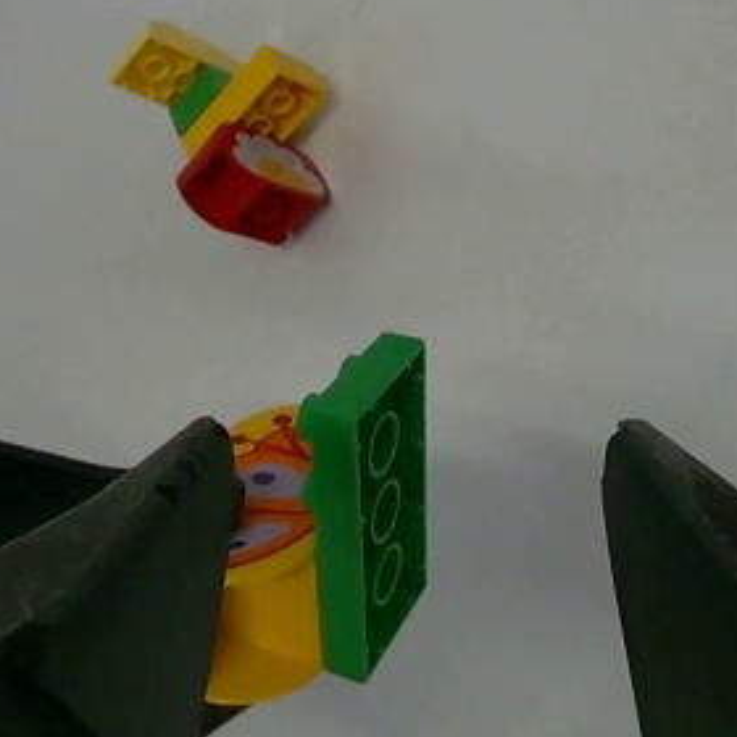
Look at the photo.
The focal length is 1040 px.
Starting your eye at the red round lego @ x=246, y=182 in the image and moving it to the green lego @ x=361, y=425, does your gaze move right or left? Right.
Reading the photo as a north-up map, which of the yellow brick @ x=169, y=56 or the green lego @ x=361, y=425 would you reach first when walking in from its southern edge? The green lego.
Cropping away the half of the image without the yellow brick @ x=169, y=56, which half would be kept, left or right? Left.
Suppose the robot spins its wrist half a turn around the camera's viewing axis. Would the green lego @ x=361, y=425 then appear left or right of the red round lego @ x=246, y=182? Left.
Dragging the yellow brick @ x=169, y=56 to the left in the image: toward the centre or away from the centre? Away from the centre.
